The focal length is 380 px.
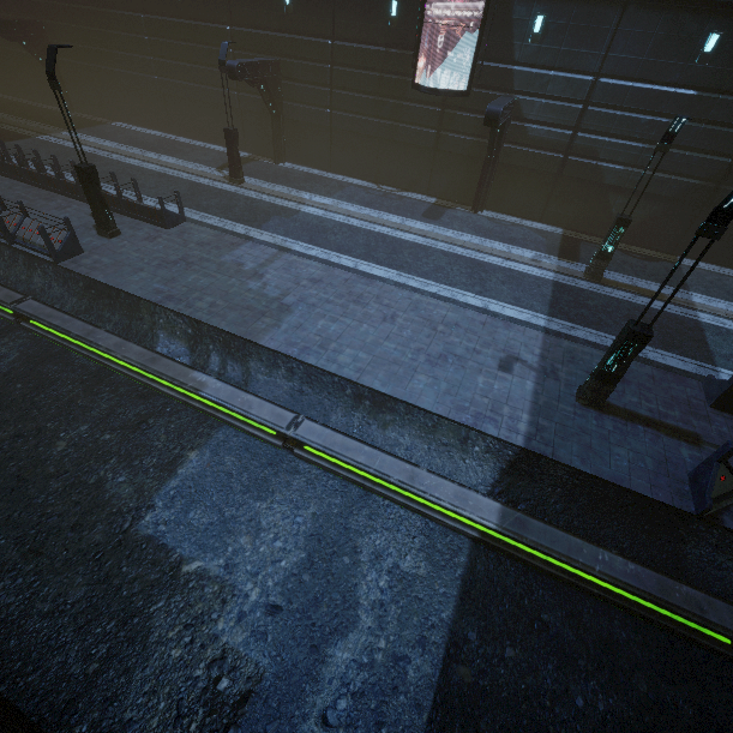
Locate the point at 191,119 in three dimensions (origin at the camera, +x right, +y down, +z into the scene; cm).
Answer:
(-1113, -1570, 2421)

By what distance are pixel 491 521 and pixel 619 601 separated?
9.12 ft

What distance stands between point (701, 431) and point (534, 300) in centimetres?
620

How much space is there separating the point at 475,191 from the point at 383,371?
14.1 metres

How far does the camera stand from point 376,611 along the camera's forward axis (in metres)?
7.26

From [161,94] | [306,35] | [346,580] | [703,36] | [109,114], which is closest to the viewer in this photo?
[346,580]

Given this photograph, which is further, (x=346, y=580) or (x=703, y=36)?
(x=703, y=36)

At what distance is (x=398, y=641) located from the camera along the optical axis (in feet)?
22.8

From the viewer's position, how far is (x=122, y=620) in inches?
267

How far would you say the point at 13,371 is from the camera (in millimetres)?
10733

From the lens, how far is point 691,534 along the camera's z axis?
8.21 meters

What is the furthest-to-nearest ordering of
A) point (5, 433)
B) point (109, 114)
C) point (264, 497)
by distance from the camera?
1. point (109, 114)
2. point (5, 433)
3. point (264, 497)

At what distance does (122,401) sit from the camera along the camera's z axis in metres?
10.3

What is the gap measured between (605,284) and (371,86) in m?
14.4

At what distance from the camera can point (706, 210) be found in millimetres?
16538

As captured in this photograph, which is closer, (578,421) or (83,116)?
(578,421)

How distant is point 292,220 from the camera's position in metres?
17.1

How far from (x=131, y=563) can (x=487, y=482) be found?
25.4ft

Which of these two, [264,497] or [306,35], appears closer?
[264,497]

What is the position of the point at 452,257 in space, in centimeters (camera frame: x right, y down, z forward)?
(355, -450, 1581)

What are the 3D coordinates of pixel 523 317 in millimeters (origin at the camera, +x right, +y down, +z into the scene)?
(5308, -1667, 13012)

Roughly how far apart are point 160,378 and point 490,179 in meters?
17.2

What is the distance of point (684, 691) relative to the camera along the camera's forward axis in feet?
22.3
